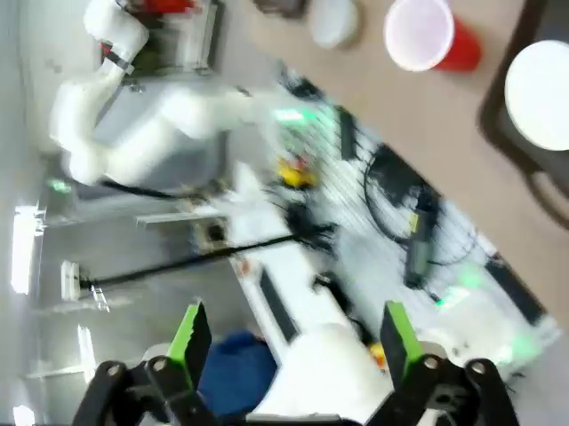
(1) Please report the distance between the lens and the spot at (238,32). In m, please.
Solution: ~2.617 metres
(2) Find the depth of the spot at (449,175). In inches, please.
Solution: ~16.7 inches
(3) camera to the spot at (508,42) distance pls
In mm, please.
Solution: ~270 millimetres
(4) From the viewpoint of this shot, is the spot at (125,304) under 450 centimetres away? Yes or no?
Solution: yes
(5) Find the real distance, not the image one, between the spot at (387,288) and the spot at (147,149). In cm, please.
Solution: ~74.1 centimetres
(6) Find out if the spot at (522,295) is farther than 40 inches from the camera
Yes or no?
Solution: no
